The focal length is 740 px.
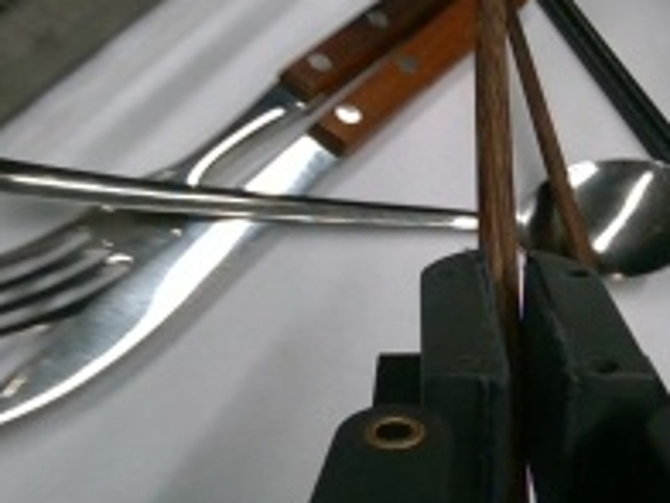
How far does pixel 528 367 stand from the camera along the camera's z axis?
88mm

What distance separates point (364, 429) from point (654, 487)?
0.027 m

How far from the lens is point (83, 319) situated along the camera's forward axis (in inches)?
6.77

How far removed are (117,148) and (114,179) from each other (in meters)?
0.020

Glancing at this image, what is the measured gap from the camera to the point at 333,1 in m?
0.240

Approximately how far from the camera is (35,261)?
17.7cm

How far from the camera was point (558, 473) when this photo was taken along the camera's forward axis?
0.240ft

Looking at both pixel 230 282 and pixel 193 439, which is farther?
pixel 230 282

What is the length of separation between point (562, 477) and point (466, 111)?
0.160 m

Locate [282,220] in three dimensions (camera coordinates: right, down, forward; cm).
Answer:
(-1.2, -0.8, 18.8)

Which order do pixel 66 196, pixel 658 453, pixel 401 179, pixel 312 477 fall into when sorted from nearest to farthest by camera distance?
pixel 658 453
pixel 312 477
pixel 66 196
pixel 401 179

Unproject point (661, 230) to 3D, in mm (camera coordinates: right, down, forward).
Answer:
(84, -5, 182)

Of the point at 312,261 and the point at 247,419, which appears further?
the point at 312,261

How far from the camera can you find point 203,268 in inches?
7.08

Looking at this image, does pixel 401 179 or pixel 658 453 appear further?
pixel 401 179

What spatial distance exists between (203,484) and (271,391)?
24 mm

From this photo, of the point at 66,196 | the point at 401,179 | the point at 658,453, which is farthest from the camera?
the point at 401,179

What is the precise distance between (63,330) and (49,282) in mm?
12

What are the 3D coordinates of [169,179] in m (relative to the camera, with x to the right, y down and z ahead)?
(-0.040, -0.018, 0.191)

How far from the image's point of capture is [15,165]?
18.0cm

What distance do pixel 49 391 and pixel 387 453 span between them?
11.8cm

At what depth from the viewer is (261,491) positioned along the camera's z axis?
0.155 m

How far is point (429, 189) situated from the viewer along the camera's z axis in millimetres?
201
